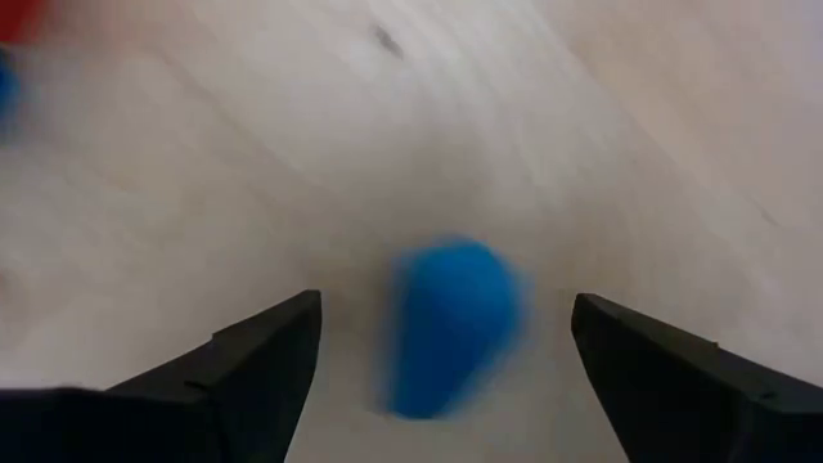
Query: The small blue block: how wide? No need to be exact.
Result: ~0.04 m
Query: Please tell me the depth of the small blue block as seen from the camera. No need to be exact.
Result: ~0.13 m
